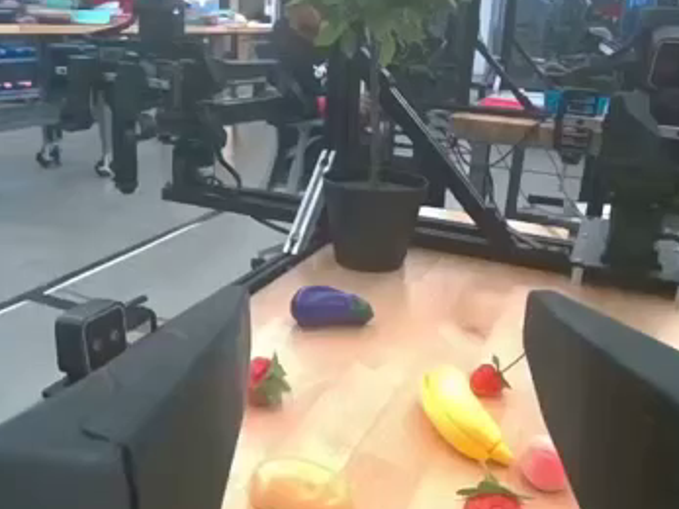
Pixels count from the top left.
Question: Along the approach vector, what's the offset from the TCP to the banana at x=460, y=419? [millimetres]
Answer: 245 mm

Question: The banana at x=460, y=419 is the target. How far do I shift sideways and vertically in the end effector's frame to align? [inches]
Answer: Right by 3.0 in, down by 8.1 in

